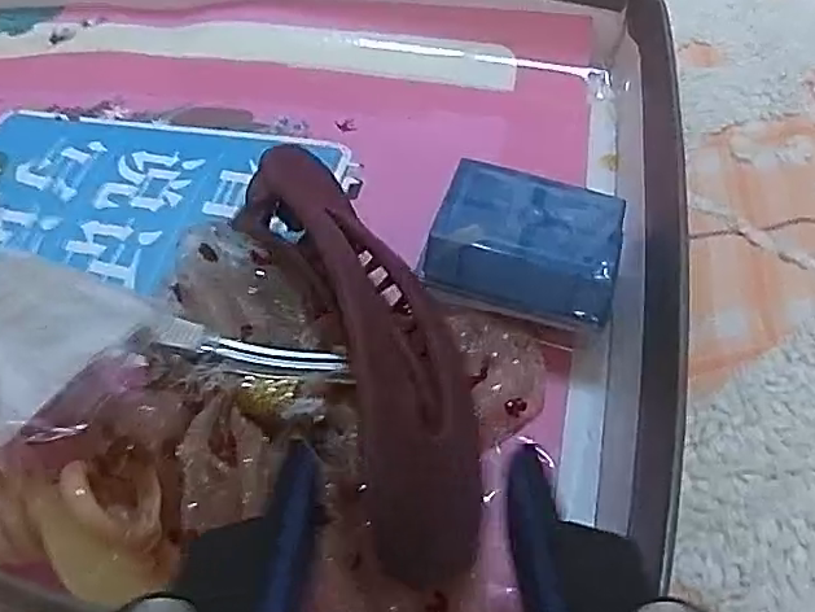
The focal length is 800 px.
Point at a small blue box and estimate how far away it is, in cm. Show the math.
Pixel: (524, 244)
Edge pixels: (432, 223), (618, 269)
Size in pixels = √((618 − 432)² + (269 − 223)²) = 192 px
Real size ≈ 4.1 cm
Distance from the camera = focal length × real size ÷ size in pixels = 800 × 4.1 ÷ 192 = 17.1 cm
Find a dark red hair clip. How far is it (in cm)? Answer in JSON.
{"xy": [381, 354], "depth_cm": 13.2}
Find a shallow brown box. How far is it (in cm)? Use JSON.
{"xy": [660, 147], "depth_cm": 18.5}
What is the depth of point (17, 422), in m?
0.122
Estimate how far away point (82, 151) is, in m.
0.223
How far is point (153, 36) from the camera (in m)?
0.271
